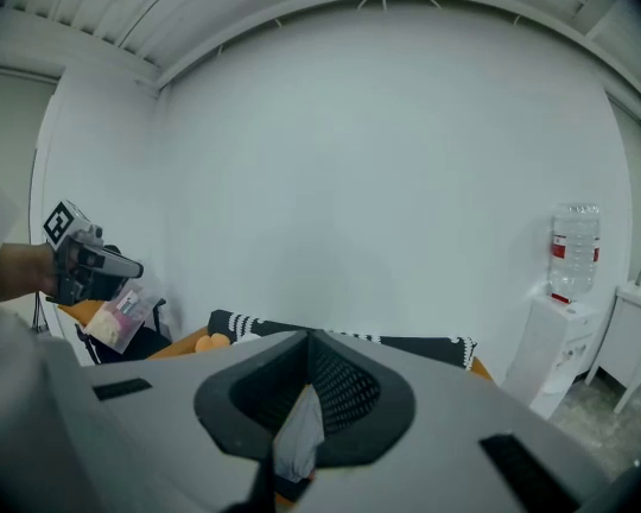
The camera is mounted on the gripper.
| depth reading for point x=216, y=194 | 1.078 m |
| more distant: point x=230, y=189 or point x=375, y=226 | point x=230, y=189 |
| point x=267, y=251 vs point x=399, y=188 depth delta | 0.235 m |
| point x=162, y=242 vs point x=388, y=135 closest | point x=388, y=135 |
| point x=267, y=251 to point x=162, y=242 dist | 1.208 m |
